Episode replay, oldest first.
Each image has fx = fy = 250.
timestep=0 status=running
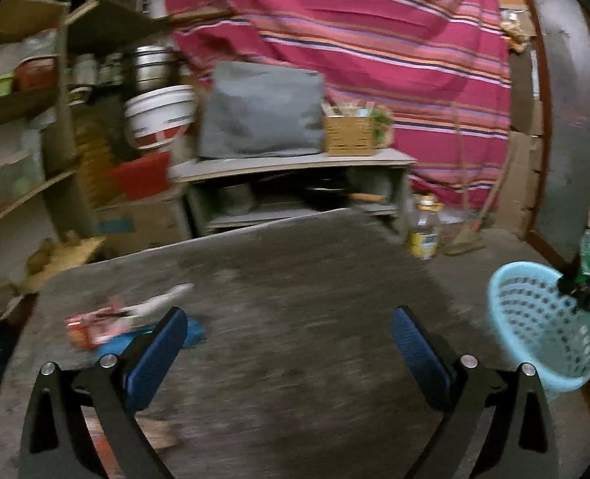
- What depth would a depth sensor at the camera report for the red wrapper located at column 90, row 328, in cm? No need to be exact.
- 22 centimetres.
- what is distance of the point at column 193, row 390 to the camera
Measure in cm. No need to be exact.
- Around 20 centimetres.
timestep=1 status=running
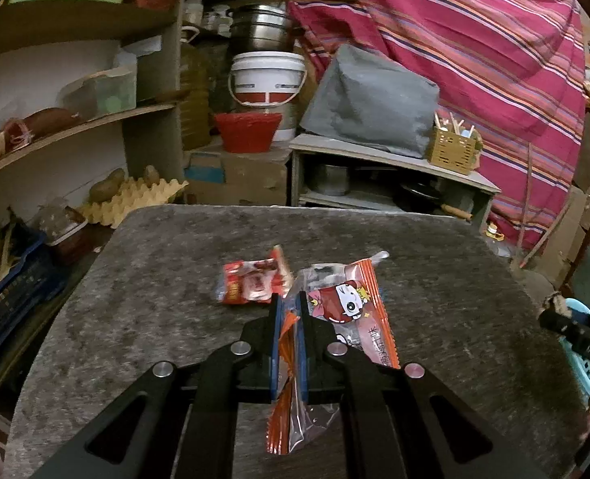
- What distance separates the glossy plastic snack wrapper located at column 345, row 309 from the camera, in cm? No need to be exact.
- Maybe 13 centimetres.
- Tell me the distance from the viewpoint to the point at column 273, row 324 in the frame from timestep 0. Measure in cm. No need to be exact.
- It's about 28 centimetres away.
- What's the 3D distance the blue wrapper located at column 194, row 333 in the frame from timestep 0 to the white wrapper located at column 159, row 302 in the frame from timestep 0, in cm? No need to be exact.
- It comes to 6 centimetres.
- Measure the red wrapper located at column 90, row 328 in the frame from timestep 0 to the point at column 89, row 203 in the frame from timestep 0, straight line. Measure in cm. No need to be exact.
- ~64 centimetres
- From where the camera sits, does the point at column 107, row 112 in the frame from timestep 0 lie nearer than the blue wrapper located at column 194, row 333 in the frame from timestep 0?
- no
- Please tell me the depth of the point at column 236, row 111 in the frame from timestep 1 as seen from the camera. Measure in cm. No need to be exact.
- Around 88 centimetres.
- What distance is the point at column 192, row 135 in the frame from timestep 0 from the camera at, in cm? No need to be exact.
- It's 90 centimetres away.
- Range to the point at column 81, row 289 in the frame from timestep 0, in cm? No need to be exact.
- 33 centimetres or so.
